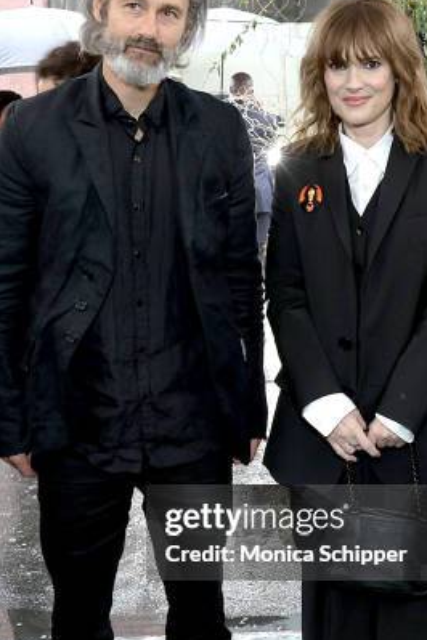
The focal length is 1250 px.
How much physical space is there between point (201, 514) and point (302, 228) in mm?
717

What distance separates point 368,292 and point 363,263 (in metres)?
0.07

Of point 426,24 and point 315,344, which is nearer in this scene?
point 315,344

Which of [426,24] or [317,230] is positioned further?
[426,24]

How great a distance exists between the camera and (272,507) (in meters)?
5.74

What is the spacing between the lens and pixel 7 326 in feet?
9.51

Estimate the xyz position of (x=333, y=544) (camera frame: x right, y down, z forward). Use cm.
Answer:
(28, 52, 288)

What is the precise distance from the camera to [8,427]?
2.92 m

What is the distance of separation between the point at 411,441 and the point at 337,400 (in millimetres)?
202

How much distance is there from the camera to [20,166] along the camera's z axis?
9.36 ft

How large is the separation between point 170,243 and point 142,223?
79mm

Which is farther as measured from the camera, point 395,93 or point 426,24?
point 426,24

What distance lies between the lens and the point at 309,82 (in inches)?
118

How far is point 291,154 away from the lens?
9.96 ft

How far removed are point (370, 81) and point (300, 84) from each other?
23 centimetres

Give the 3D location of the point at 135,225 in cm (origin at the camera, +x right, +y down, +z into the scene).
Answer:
(-18, -22, 286)

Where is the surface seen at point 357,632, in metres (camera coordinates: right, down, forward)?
(0.35, 0.76, 2.99)

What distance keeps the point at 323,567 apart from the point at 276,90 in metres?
5.76

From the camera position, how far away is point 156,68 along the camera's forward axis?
2.86m

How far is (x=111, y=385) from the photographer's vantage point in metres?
2.88

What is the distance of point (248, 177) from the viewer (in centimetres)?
296
